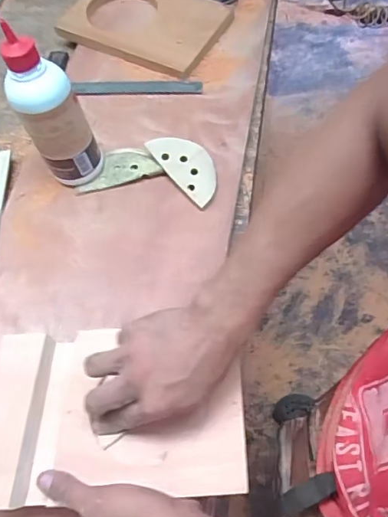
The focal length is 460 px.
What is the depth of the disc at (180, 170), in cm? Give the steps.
Edge pixels: (147, 141), (206, 207)
Physical size: about 11.9 cm
Apparent size = sqrt((206 - 147)^2 + (207 - 141)^2) = 89 px
Distance from the camera = focal length * physical size / apparent size = 460 * 11.9 / 89 = 61.5 cm
